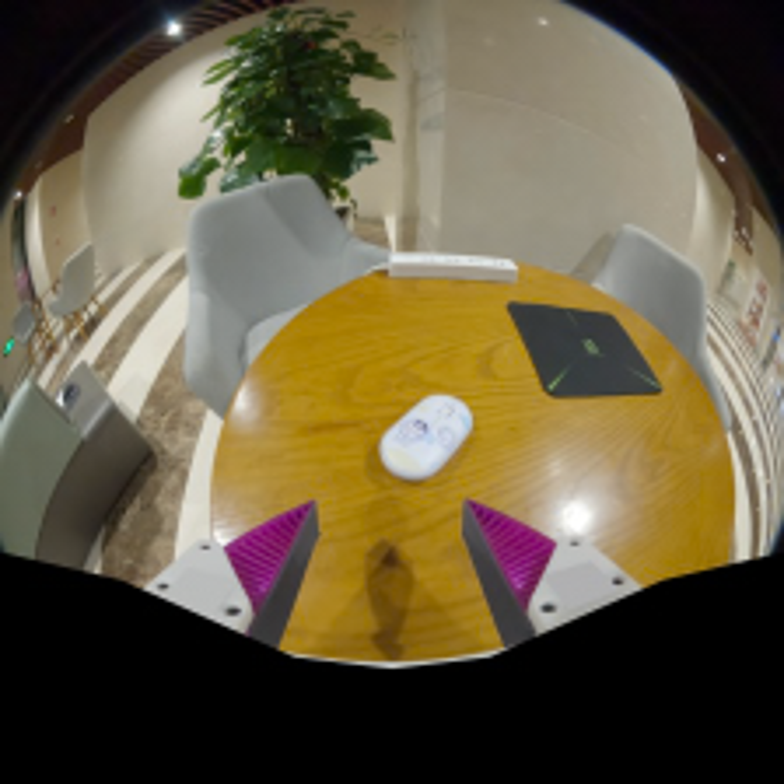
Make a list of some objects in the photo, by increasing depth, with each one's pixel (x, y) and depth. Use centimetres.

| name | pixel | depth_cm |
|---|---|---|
| white computer mouse | [421, 442] | 26.6 |
| black mouse pad | [575, 351] | 38.8 |
| white power strip | [400, 264] | 49.6 |
| gray chair | [257, 253] | 86.4 |

